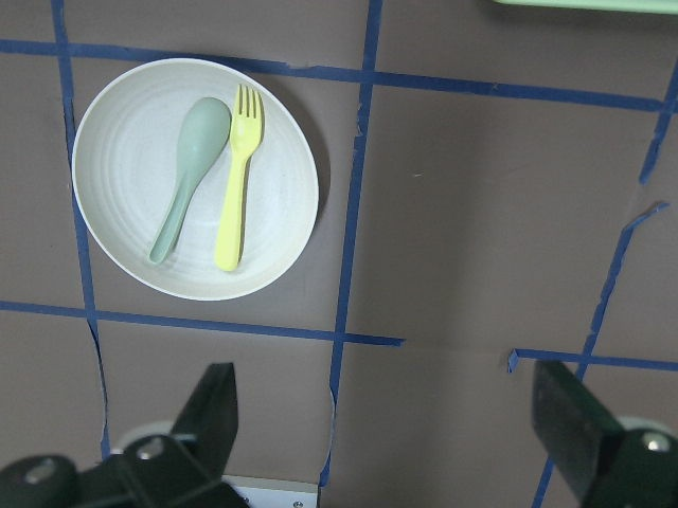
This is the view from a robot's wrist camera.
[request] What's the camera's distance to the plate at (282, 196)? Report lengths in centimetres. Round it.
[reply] 42 cm
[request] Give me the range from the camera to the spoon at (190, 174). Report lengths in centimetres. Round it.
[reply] 41 cm
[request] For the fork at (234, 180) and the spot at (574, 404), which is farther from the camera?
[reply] the fork at (234, 180)
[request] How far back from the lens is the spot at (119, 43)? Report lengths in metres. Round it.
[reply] 0.38 m
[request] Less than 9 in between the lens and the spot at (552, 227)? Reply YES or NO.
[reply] NO
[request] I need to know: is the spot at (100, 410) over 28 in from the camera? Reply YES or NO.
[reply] NO
